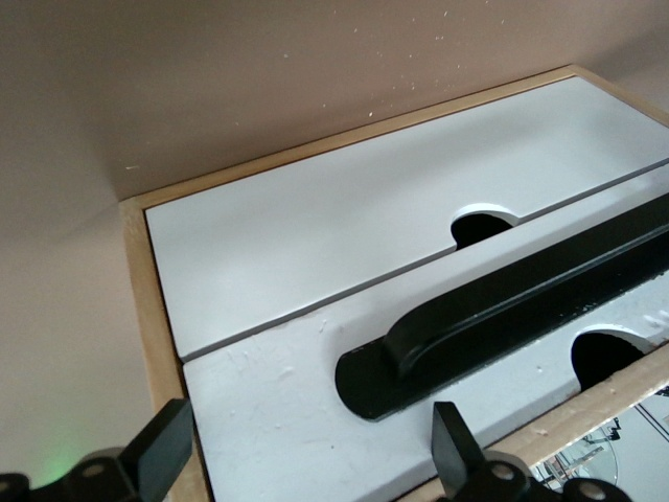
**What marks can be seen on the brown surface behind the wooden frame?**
Small pale specks

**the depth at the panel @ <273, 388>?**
About 17.0 cm.

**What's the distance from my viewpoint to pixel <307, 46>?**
21.9 cm or so.

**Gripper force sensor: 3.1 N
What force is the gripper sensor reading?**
The gripper force sensor reads 3.1 N.

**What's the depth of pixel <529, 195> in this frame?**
The camera is 23.5 cm from pixel <529, 195>.

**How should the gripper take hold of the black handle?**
Close the fingers around the raised bar of the handle and pull steadily.

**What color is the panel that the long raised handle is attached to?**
White

